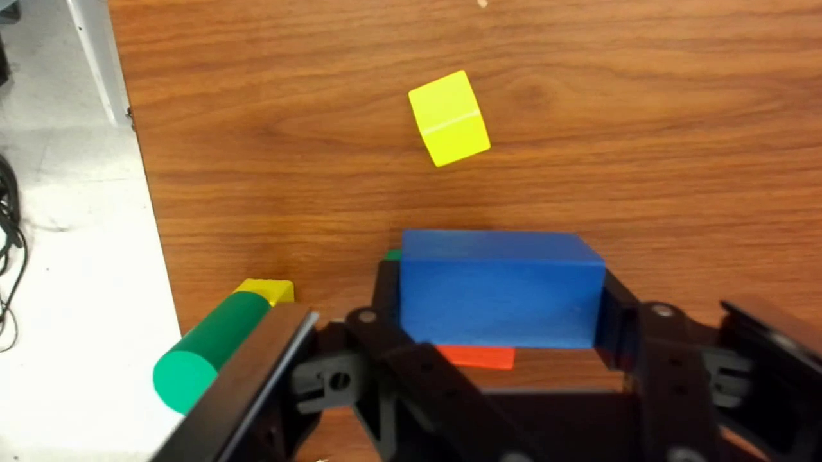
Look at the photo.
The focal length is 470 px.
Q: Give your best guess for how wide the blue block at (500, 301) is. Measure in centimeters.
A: 3.8 cm
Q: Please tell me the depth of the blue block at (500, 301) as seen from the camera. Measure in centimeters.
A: 14.4 cm
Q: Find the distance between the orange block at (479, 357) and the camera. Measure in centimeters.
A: 22.4 cm
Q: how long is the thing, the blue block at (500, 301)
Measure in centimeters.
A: 6.2 cm
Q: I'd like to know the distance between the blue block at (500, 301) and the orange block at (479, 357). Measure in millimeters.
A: 88 mm
